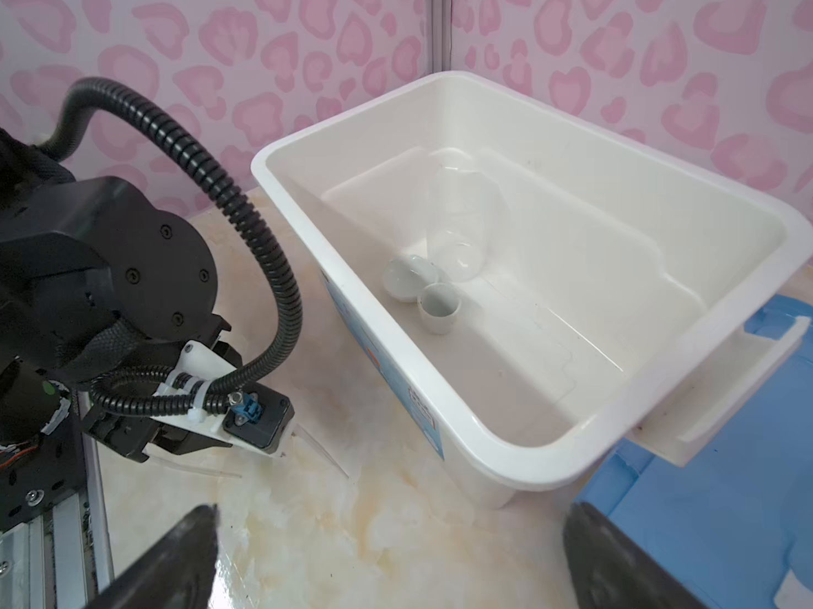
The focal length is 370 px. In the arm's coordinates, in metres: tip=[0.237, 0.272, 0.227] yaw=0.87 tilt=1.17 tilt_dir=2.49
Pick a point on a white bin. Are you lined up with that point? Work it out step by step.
White bin: at (522, 462)
Where the gripper would land if it went straight down: (425, 600)
Error right in the picture ≈ 0.048 m
Error up in the picture ≈ 0.029 m
Picture right, in the arm's axes = (cos(yaw), sin(yaw)) = (cos(0.87), sin(0.87)) = (0.645, 0.764)
Picture up, in the arm's axes = (-sin(yaw), cos(yaw)) = (-0.764, 0.645)
Move = error right × picture right + error up × picture up = 0.048 × (0.645, 0.764) + 0.029 × (-0.764, 0.645) = (0.009, 0.055) m
Target = tip + move = (0.237, 0.272) + (0.009, 0.055) = (0.246, 0.327) m
Length of the move = √(0.009² + 0.055²) = 0.056 m
Lined up (within 0.02 m)? 0.056 ≥ 0.02, so no
